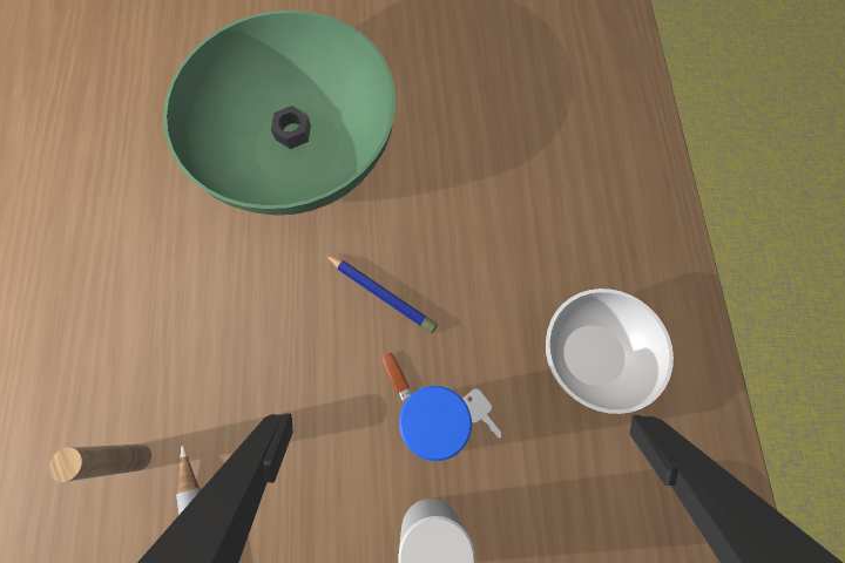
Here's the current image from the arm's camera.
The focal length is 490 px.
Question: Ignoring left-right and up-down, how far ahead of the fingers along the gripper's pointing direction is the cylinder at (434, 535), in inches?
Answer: Looks like 5.9 in.

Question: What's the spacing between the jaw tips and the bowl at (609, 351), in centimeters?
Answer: Distance is 35.2 cm.

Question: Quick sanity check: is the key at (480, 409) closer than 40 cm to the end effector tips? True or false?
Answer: True.

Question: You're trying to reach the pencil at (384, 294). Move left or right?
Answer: It's left for the pencil at (384, 294).

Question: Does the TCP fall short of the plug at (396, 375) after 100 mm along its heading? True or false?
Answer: True.

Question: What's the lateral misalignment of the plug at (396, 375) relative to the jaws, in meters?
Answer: Best guess: 0.020 m to the left.

